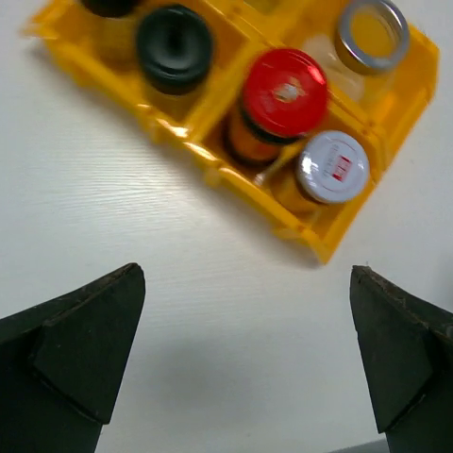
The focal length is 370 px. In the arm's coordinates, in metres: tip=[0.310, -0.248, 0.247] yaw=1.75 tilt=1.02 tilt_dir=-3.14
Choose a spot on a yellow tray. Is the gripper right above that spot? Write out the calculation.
Yellow tray: pixel (245, 28)
Going straight down, the gripper lands at: (192, 271)
Offset right in the image: about 0.034 m
Offset up in the image: about 0.211 m
Image right, in the arm's axes = (cos(yaw), sin(yaw)) = (cos(1.75), sin(1.75)) = (-0.178, 0.984)
Image up, in the arm's axes = (-sin(yaw), cos(yaw)) = (-0.984, -0.178)
Move = offset right * image right + offset up * image up = 0.034 * (-0.178, 0.984) + 0.211 * (-0.984, -0.178) = (-0.214, -0.004) m
Goal = tip + move = (0.310, -0.248) + (-0.214, -0.004) = (0.096, -0.252) m
Length of the move = sqrt((-0.214)^2 + (-0.004)^2) = 0.214 m
Lined up (within 0.02 m)? 0.214 >= 0.02, so no
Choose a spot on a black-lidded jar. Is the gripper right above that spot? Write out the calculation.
Black-lidded jar: pixel (175, 38)
Going straight down, the gripper lands at: (192, 271)
Offset right in the image: about -0.027 m
Offset up in the image: about 0.173 m
Image right, in the arm's axes = (cos(yaw), sin(yaw)) = (cos(1.75), sin(1.75)) = (-0.178, 0.984)
Image up, in the arm's axes = (-sin(yaw), cos(yaw)) = (-0.984, -0.178)
Move = offset right * image right + offset up * image up = -0.027 * (-0.178, 0.984) + 0.173 * (-0.984, -0.178) = (-0.165, -0.057) m
Goal = tip + move = (0.310, -0.248) + (-0.165, -0.057) = (0.145, -0.305) m
Length of the move = sqrt((-0.165)^2 + (-0.057)^2) = 0.175 m
Lined up (within 0.02 m)? 0.175 >= 0.02, so no
